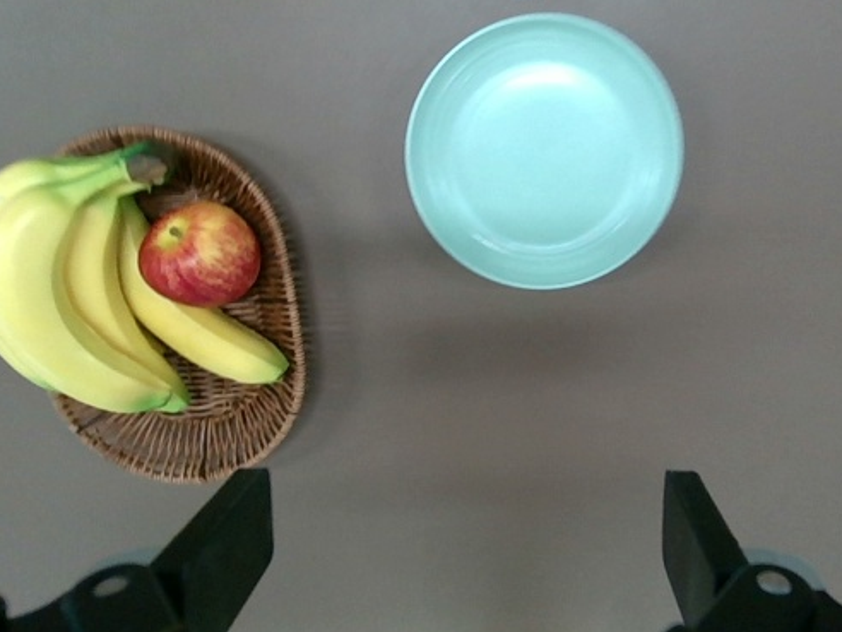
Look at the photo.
<question>Exceeds 30 cm in width: the pale mint-green plate?</question>
<answer>no</answer>
<question>closer one? the brown wicker basket / the red-yellow apple</question>
<answer>the red-yellow apple</answer>
